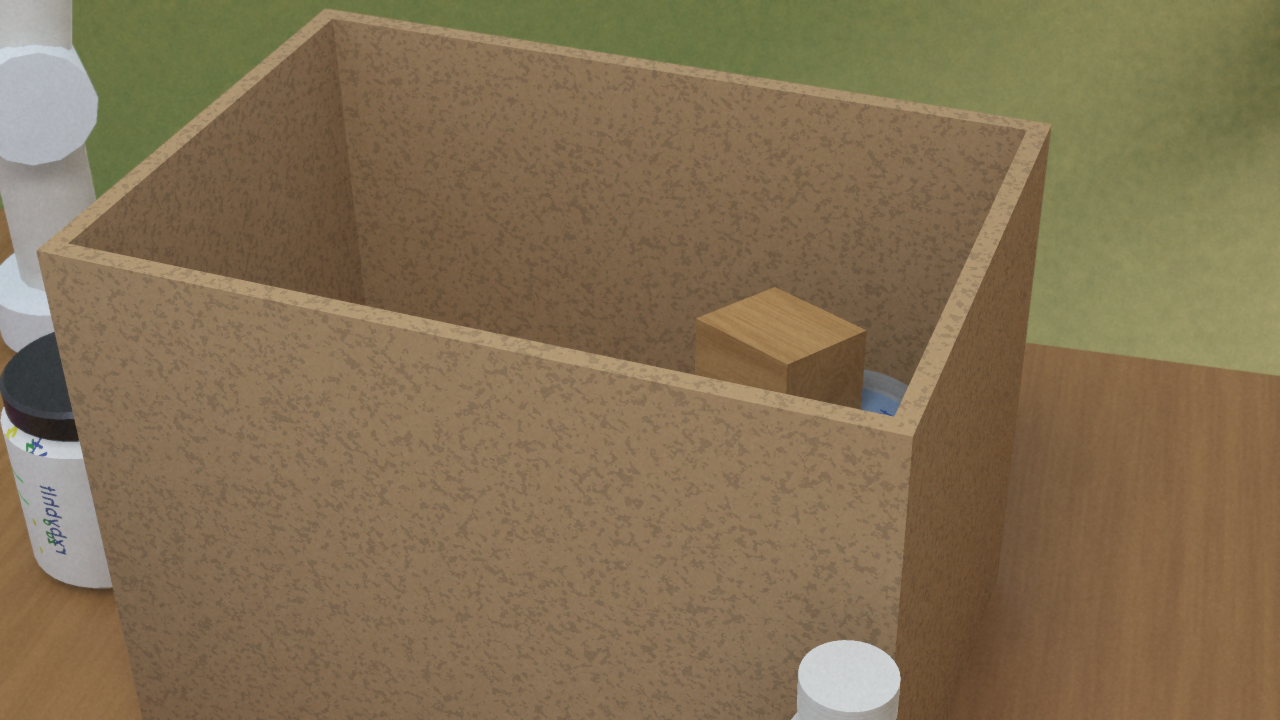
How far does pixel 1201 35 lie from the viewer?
2.79 metres

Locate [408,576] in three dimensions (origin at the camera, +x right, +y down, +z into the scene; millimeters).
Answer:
(-80, 75, 673)

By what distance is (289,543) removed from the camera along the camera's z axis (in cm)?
68.6

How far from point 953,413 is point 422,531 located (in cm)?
18.1

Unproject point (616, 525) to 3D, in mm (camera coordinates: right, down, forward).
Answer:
(-7, 53, 623)

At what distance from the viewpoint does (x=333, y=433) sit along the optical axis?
0.65m

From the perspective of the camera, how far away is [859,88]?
2677 millimetres

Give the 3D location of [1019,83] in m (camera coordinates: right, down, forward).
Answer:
(0.521, -0.380, 2.682)

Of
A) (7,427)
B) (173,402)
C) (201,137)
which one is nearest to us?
(173,402)

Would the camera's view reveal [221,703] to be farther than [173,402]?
Yes

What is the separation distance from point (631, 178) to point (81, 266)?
232 mm

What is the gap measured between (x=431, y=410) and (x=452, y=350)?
27 millimetres

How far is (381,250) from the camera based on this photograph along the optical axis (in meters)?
0.85

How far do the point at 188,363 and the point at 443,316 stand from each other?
21.9 centimetres

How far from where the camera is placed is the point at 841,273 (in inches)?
30.44

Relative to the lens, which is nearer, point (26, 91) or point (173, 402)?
point (173, 402)

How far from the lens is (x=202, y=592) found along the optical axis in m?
0.72

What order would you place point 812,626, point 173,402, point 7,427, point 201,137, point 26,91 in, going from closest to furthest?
point 812,626, point 173,402, point 201,137, point 7,427, point 26,91

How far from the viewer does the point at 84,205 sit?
3.143ft

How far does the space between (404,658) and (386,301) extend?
219mm

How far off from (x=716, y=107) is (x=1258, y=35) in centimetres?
224.2

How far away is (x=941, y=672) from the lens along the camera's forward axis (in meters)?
0.72

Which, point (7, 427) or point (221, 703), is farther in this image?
point (7, 427)
